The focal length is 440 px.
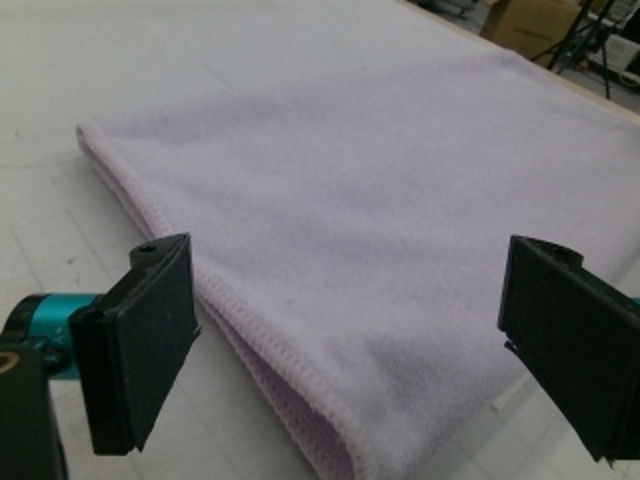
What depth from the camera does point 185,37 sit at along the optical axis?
0.310 m

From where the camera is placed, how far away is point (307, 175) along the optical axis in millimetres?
196

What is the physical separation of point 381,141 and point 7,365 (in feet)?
0.667

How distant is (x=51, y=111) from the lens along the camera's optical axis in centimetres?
20.9

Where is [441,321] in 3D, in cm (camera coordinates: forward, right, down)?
(13.1, 3.6, 2.4)

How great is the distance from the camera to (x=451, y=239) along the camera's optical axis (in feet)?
0.590

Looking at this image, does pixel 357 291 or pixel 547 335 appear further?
pixel 357 291

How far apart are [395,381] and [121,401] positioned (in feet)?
0.207

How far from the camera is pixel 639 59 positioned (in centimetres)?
270.3

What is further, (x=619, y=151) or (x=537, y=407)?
(x=619, y=151)

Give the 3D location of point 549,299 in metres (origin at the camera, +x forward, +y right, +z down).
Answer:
(0.082, 0.043, 0.011)

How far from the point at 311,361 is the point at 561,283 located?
0.177 ft

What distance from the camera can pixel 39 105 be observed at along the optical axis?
21.1 cm

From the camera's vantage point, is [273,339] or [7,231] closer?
[273,339]

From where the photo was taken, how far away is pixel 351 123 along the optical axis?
0.238 metres

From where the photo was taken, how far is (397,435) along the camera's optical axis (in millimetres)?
94

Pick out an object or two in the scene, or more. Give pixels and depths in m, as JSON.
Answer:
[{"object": "cloth", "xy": [401, 189], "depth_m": 0.203}]

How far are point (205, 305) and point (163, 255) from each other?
0.044 metres
